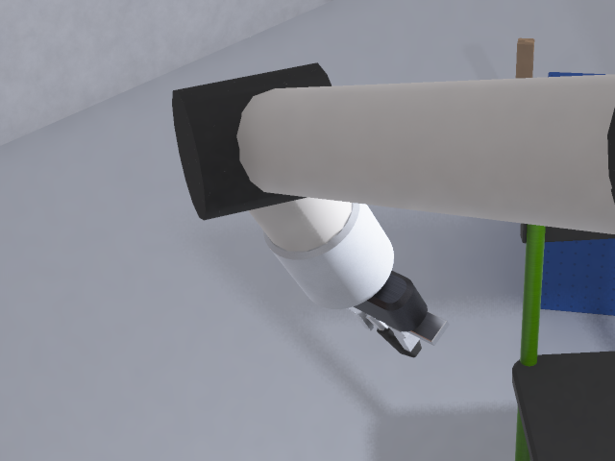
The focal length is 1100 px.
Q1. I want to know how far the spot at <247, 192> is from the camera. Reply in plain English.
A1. The spot at <247, 192> has a depth from the camera of 0.58m.

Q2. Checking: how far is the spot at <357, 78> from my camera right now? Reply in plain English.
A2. Seen from the camera, the spot at <357, 78> lies at a depth of 3.87m.

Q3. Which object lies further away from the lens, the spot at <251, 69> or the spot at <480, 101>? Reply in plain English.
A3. Between the spot at <251, 69> and the spot at <480, 101>, the one lying at greater depth is the spot at <251, 69>.

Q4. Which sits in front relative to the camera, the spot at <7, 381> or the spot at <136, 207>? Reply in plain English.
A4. From the camera's viewpoint, the closer of the spot at <7, 381> and the spot at <136, 207> is the spot at <7, 381>.

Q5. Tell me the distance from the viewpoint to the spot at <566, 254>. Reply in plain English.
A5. In camera coordinates, the spot at <566, 254> has a depth of 2.59m.

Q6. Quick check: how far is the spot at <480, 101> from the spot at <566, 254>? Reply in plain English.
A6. The segment joining the spot at <480, 101> and the spot at <566, 254> has a length of 2.25m.

